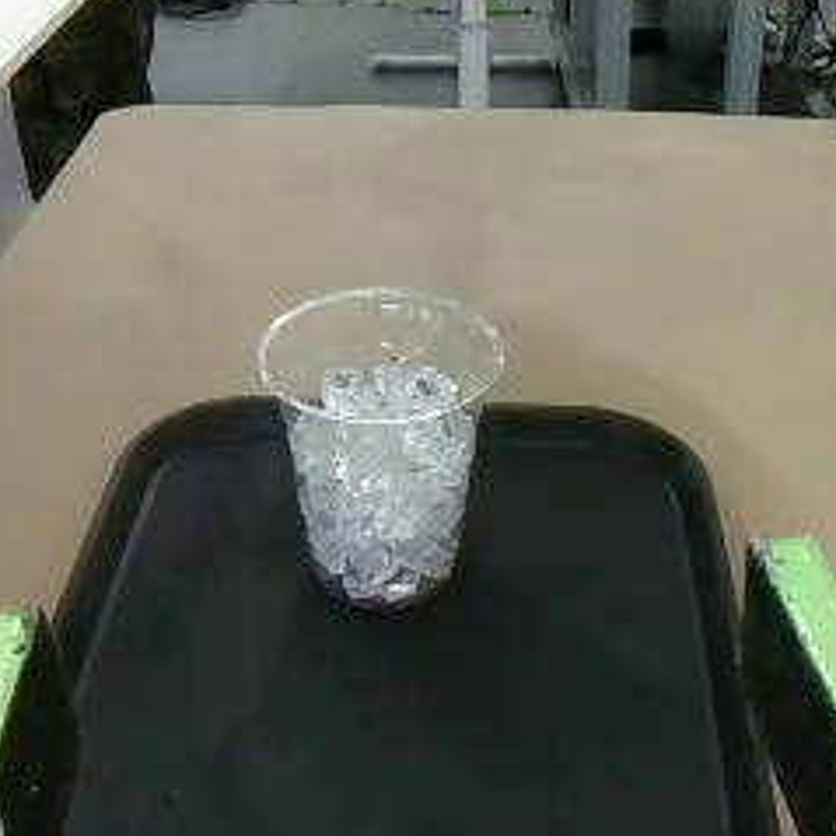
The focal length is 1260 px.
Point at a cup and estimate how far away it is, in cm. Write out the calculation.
Location: (376, 369)
Edge pixels: (381, 288), (381, 606)
Size in pixels = 606 − 288 = 318 px
True size ≈ 12.8 cm
Distance from the camera = focal length × true size / size in pixels = 1260 × 12.8 / 318 = 50.7 cm
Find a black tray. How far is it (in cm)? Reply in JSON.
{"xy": [494, 795], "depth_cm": 41.3}
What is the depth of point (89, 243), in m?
0.768
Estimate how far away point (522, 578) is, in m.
0.513
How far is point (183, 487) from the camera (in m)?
0.561
